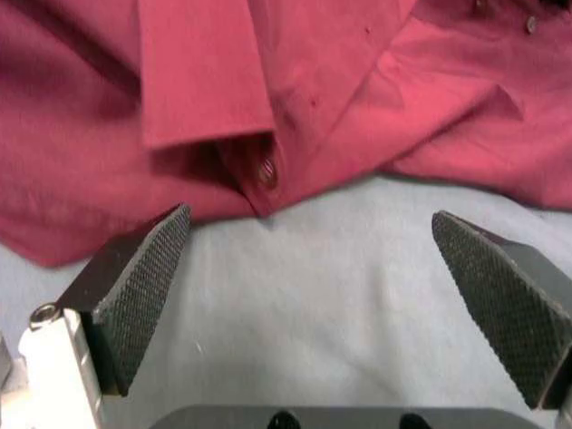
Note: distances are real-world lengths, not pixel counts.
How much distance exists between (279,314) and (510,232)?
166 mm

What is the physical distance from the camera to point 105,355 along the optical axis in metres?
0.071

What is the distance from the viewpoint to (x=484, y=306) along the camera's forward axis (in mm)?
93

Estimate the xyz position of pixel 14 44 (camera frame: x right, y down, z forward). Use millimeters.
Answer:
(-110, -52, 118)

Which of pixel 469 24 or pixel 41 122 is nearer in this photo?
pixel 41 122

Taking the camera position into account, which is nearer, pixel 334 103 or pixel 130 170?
pixel 130 170

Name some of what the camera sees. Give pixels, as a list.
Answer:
- shirt (205, 79)

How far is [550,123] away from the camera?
0.235 metres

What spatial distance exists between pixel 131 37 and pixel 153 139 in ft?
0.136

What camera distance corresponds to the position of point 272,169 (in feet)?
0.491

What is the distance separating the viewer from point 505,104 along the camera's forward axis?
0.223 meters

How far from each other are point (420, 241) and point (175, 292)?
148 mm

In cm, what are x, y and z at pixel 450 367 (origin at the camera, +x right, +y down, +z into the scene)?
(9.5, 6.7, 16.9)

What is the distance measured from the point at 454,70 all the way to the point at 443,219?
0.530ft

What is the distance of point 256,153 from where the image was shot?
14.7cm

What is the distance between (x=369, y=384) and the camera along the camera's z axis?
0.505ft

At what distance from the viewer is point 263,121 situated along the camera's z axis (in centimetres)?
12.8

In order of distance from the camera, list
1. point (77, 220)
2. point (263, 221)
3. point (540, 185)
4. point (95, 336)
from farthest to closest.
1. point (540, 185)
2. point (263, 221)
3. point (77, 220)
4. point (95, 336)
